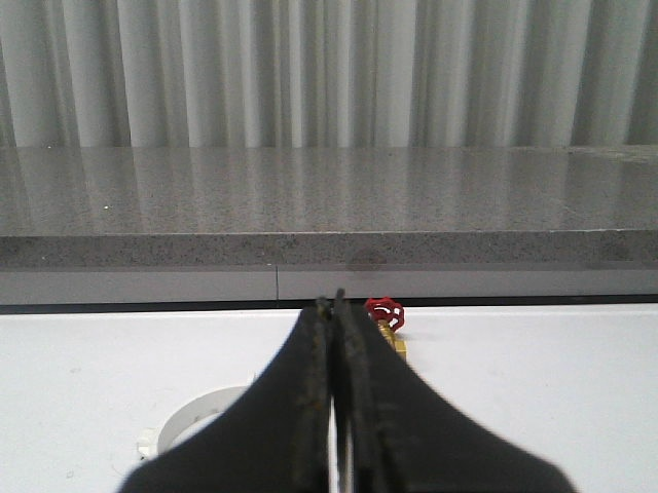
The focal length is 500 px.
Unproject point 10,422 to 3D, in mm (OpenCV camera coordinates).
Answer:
(-263, 164, 417)

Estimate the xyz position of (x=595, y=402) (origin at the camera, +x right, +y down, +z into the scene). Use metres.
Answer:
(0.229, 0.154, 0.438)

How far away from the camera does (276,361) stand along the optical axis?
0.095 m

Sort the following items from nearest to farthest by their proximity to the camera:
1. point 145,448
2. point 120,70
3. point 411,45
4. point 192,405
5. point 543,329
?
point 145,448 → point 192,405 → point 543,329 → point 411,45 → point 120,70

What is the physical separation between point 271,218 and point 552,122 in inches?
31.81

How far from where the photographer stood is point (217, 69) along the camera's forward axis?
1127mm

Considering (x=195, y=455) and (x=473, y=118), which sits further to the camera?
(x=473, y=118)

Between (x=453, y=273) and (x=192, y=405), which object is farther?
(x=453, y=273)

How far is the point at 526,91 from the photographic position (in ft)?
3.697

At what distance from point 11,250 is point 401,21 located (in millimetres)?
834

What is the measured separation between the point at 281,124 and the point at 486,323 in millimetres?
733

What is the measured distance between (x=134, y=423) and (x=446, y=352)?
29.8cm

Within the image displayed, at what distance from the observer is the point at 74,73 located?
111.0 centimetres

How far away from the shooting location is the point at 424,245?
585 millimetres

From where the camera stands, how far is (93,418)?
0.423m

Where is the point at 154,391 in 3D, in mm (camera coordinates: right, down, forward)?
(-158, 151, 456)

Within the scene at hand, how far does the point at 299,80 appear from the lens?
42.74 inches

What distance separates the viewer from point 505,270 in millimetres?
605

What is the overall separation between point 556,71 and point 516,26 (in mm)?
139

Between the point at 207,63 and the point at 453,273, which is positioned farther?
the point at 207,63

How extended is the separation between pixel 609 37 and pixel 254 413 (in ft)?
4.226

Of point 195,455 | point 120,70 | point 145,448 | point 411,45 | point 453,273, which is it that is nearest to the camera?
point 195,455

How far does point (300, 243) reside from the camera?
58.1 cm
